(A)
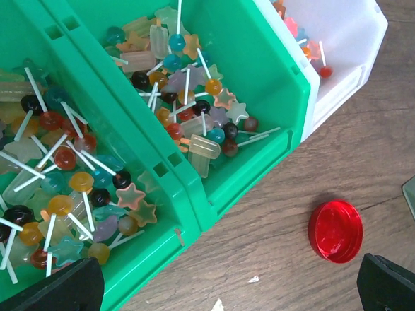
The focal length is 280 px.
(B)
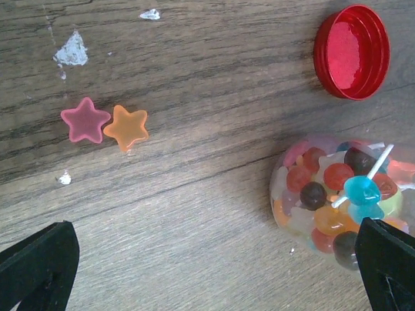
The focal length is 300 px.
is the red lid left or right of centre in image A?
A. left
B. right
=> B. right
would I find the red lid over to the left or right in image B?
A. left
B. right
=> B. right
